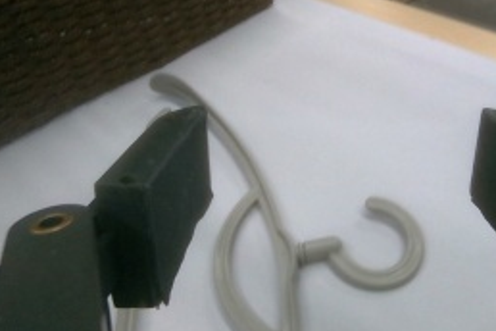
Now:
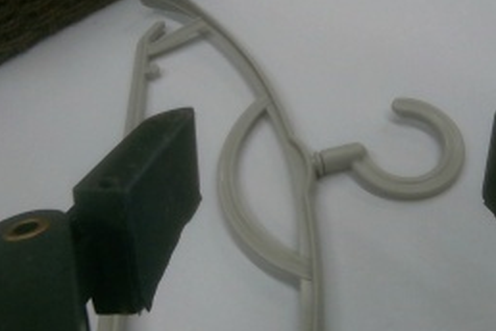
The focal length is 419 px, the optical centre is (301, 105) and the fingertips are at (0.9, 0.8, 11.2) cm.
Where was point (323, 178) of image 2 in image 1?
[305, 266]
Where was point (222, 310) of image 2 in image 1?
out of view
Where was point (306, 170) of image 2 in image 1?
[290, 258]
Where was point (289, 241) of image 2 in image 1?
[273, 323]
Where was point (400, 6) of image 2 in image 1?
[377, 108]
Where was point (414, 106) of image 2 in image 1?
[384, 205]
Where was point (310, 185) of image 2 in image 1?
[293, 273]
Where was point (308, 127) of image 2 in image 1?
[293, 220]
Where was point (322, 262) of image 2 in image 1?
out of view
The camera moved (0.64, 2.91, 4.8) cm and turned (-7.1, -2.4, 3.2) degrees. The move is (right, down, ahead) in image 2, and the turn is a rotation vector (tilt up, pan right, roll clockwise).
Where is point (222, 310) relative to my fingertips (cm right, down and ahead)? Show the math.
In image 1: out of view, so can't triangulate
Depth by eye ≈ 18.4 cm
Right of the camera = (x - centre x) × depth / focal length = (222 - 301) × 18.4 / 419 = -3.5 cm
Down from the camera = (y - centre y) × depth / focal length = (310 - 105) × 18.4 / 419 = 9.0 cm
Offset = (right, down, depth) - fingertips = (-3.5, 9.0, 18.4) - (0.9, 0.8, 11.2) = (-4.4, 8.2, 7.2) cm
Would closing now pinch that exact spot? no
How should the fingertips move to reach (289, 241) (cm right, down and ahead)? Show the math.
In image 1: (273, 323)
Lens distortion: small, but the shift is too small to rely on once the turn is undone
Depth by eye ≈ 20.4 cm
Right of the camera = (x - centre x) × depth / focal length = (289 - 301) × 20.4 / 419 = -0.6 cm
Down from the camera = (y - centre y) × depth / focal length = (241 - 105) × 20.4 / 419 = 6.6 cm
Offset = (right, down, depth) - fingertips = (-0.6, 6.6, 20.4) - (0.9, 0.8, 11.2) = (-1.5, 5.8, 9.2) cm
Would closing now pinch that exact spot? no
